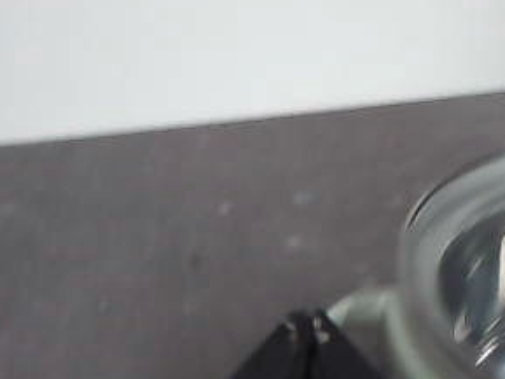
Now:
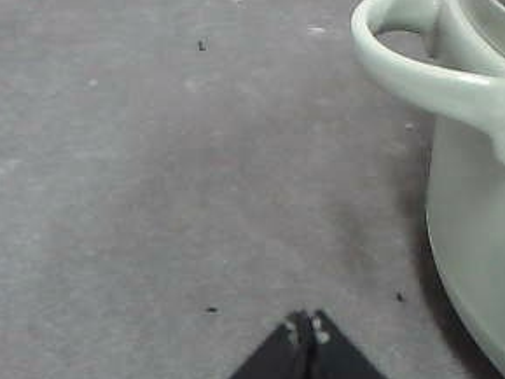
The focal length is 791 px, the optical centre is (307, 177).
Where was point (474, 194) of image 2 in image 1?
out of view
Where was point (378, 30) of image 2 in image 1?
hidden
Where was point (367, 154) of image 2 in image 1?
hidden
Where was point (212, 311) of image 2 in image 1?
out of view
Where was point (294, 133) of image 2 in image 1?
hidden
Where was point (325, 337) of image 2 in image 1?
on the gripper
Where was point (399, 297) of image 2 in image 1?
out of view
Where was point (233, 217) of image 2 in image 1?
out of view
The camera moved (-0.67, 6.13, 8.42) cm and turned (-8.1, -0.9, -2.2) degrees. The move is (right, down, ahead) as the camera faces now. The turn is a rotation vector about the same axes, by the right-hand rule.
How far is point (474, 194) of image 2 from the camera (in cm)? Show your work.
Same point in image 1: out of view, so can't triangulate
Estimated depth: about 23.8 cm
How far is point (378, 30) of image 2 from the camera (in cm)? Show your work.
Same point in image 1: hidden, so can't triangulate
Estimated depth: about 24.0 cm
